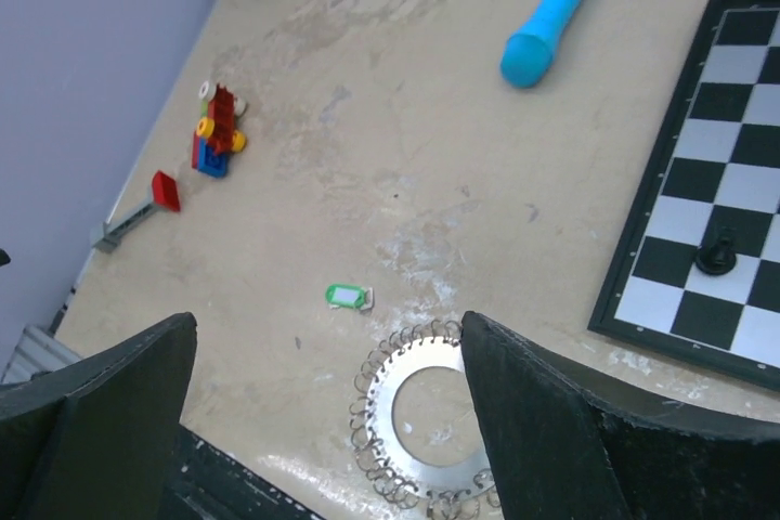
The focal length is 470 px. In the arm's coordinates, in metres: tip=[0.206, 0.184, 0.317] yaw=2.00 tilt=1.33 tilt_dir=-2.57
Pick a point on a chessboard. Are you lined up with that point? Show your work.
Chessboard: at (689, 298)
Where the gripper would land, going straight down: (506, 446)
Offset right in the picture ≈ 0.149 m
Offset up in the picture ≈ 0.090 m
Picture right, in the arm's axes = (cos(yaw), sin(yaw)) = (cos(2.00), sin(2.00)) = (-0.416, 0.909)
Picture up, in the arm's axes = (-sin(yaw), cos(yaw)) = (-0.909, -0.416)
Move = offset right × picture right + offset up × picture up = 0.149 × (-0.416, 0.909) + 0.090 × (-0.909, -0.416) = (-0.144, 0.098) m
Target = tip + move = (0.206, 0.184) + (-0.144, 0.098) = (0.062, 0.282) m
Length of the move = √((-0.144)² + 0.098²) = 0.174 m
Lined up (within 0.02 m)? 0.174 ≥ 0.02, so no
